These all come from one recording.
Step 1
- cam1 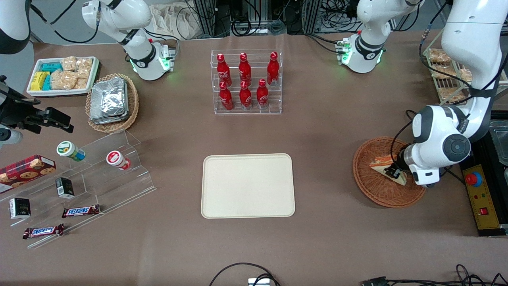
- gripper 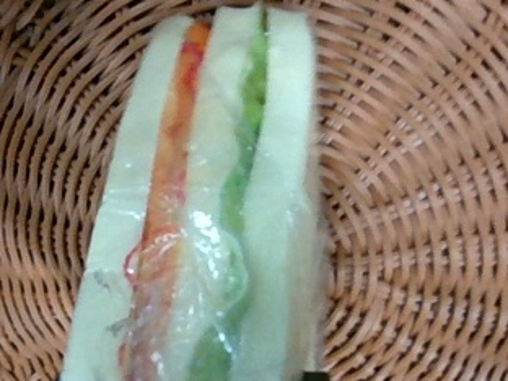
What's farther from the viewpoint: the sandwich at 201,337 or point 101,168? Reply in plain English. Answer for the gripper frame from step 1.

Point 101,168 is farther.

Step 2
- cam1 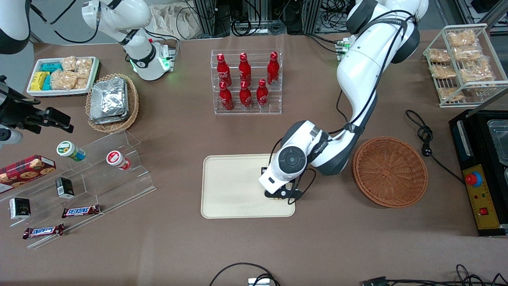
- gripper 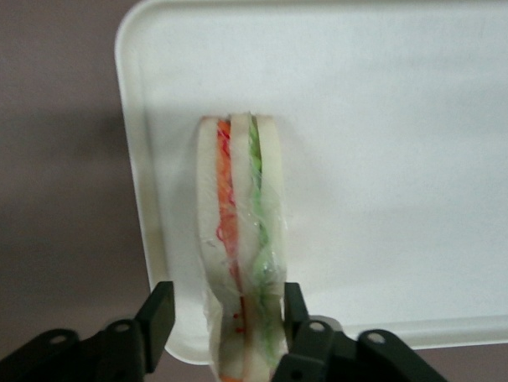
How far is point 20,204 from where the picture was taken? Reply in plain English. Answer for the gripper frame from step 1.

That's 9 inches.

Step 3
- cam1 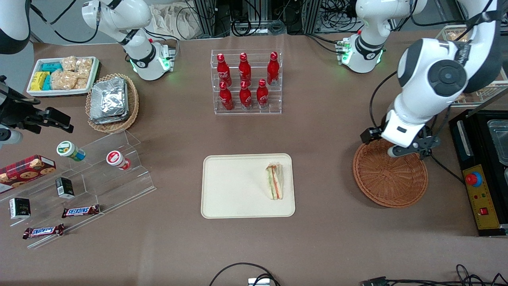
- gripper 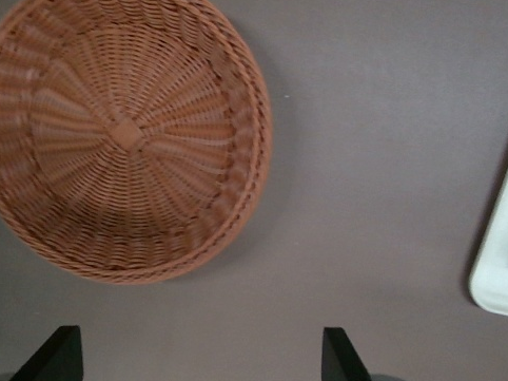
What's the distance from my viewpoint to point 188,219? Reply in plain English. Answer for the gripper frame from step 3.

The camera is 17 inches from point 188,219.

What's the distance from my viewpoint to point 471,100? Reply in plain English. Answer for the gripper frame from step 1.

It's roughly 8 inches from the lens.

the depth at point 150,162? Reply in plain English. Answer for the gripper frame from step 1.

About 6 inches.

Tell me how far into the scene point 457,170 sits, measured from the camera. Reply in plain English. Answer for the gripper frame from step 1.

Close to 8 inches.

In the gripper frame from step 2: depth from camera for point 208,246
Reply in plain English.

I'd estimate 6 inches.

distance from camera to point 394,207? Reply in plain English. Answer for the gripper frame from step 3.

I'd say 17 inches.

